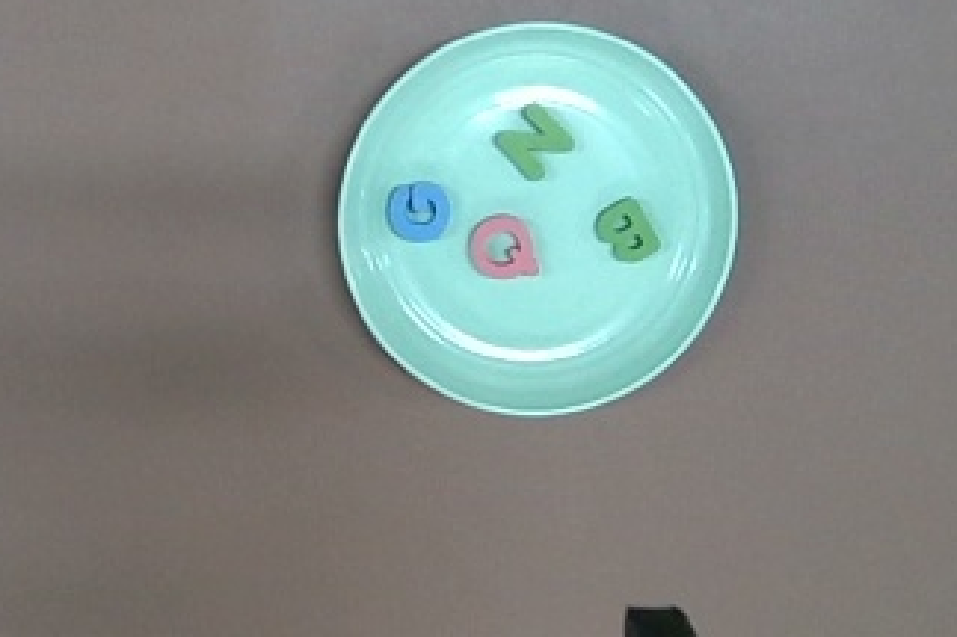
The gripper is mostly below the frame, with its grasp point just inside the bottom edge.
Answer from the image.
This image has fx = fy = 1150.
How deep is the mint green plate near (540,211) relative to the fingertips, in the gripper's pointing direction? 0.43 m forward.
Is the mint green plate higher or lower than the gripper's aim point in the wrist camera, and by what distance? A correction of 0.01 m up.
Which way should the end effector shift to line up with the mint green plate, left or right? Right, judging by the image.
